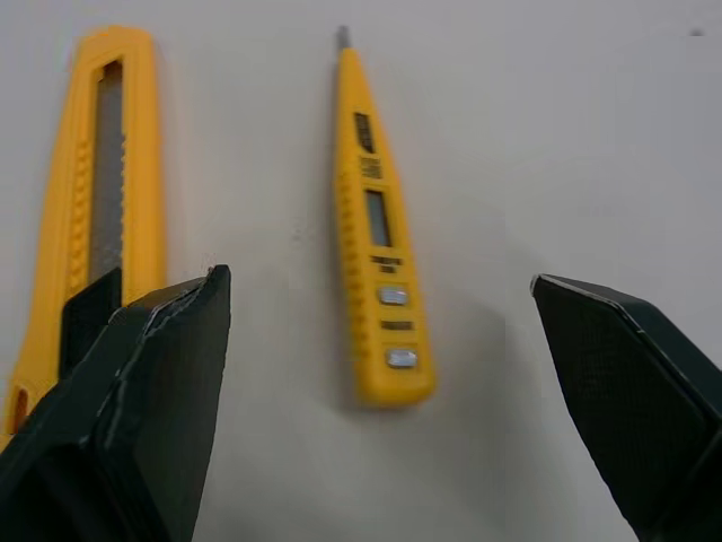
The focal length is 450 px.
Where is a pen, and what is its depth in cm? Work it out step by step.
Pixel: (377, 247)
Endpoints: (336, 232), (406, 222)
Size in the image = sqrt((406 - 336)**2 + (232 - 222)**2) = 71 px
Physical size ~ 1.9 cm
Distance from the camera = focal length * physical size / size in the image = 450 * 1.9 / 71 = 12.0 cm
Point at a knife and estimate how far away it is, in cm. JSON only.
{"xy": [102, 192], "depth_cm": 12.7}
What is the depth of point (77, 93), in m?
0.144
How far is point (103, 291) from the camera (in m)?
0.106
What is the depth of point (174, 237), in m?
0.126
